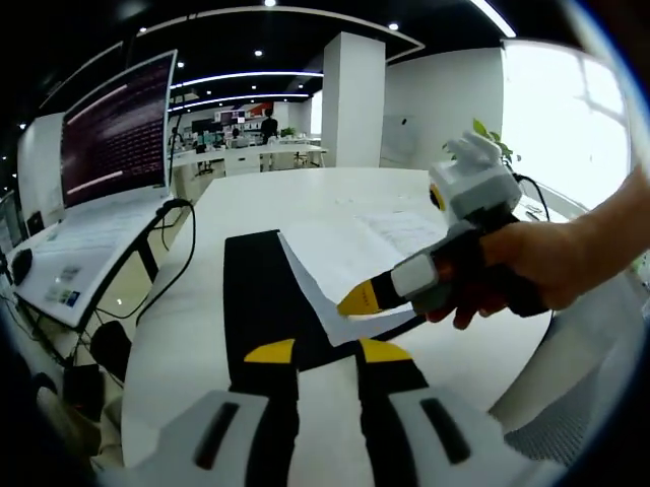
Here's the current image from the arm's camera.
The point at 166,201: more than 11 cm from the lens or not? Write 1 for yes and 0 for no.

1

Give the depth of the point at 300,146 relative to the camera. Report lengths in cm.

269.0 cm

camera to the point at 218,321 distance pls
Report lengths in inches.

9.3 in

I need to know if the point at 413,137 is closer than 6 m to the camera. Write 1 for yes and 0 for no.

1

